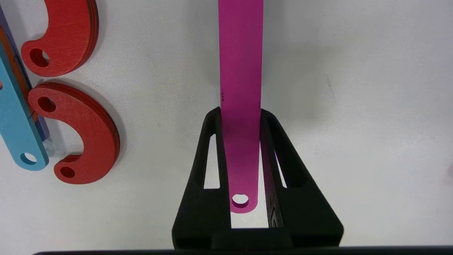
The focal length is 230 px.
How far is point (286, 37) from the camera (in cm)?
11.9
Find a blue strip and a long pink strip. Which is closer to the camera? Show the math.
Blue strip: at (16, 117), depth ≈ 13.1 cm
Long pink strip: at (241, 53), depth ≈ 10.0 cm
Depths: 10.0 < 13.1
Answer: long pink strip
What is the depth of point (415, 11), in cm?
11.2
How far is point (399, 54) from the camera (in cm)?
12.1
